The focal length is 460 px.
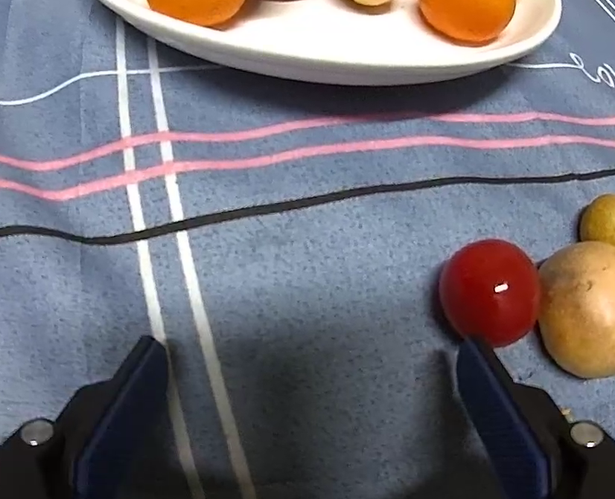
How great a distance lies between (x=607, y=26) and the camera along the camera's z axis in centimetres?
22.7

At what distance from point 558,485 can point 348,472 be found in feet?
0.200

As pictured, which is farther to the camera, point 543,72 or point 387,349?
point 543,72

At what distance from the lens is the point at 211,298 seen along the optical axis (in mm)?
131

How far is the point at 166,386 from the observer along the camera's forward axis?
4.45 inches

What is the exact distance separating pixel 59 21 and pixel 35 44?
0.053 feet

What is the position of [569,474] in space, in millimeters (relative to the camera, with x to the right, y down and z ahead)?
(49, 43, 68)

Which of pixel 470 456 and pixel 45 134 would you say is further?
pixel 45 134

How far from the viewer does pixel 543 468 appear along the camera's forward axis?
2.67 inches

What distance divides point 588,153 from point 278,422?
0.553 feet

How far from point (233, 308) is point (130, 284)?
0.032 metres

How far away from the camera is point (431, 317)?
13.6cm

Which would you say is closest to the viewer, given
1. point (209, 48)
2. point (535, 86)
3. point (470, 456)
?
point (470, 456)

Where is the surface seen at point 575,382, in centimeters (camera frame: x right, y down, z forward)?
(8.9, 4.6, 13.0)

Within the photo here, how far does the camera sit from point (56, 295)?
12.1cm

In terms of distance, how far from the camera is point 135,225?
13.7 cm

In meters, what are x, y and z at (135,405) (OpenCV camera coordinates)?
(-0.038, 0.035, 0.092)

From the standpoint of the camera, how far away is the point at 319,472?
112 mm

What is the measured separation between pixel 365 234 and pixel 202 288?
5.4 centimetres

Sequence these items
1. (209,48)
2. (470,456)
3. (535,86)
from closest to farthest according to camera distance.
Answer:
(470,456), (209,48), (535,86)

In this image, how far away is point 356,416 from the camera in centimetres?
12.0

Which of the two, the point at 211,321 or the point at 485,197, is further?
the point at 485,197

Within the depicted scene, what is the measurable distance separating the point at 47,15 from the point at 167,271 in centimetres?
14.8
